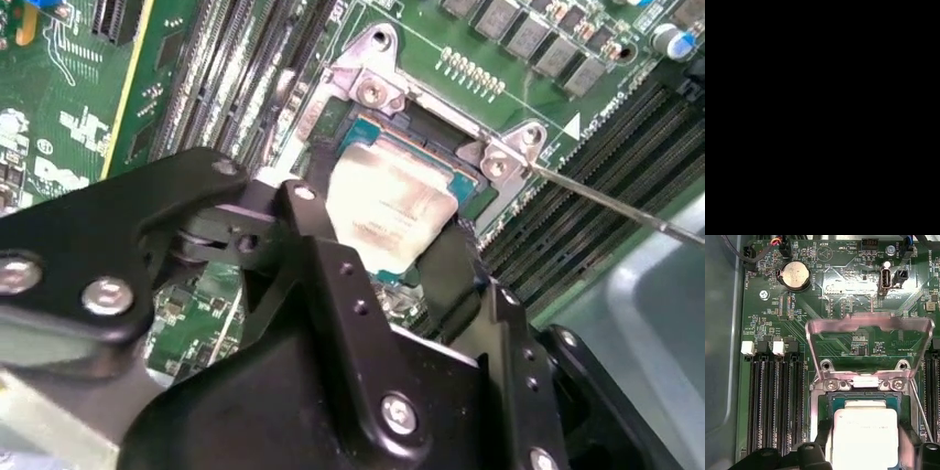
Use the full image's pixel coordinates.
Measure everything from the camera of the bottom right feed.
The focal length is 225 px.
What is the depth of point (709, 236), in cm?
13.0
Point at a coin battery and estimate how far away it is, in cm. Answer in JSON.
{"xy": [795, 275], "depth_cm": 16.2}
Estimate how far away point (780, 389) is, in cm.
15.7
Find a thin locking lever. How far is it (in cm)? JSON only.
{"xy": [922, 414], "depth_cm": 15.7}
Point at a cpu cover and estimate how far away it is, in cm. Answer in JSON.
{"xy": [868, 320], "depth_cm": 16.5}
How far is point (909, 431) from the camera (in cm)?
13.4
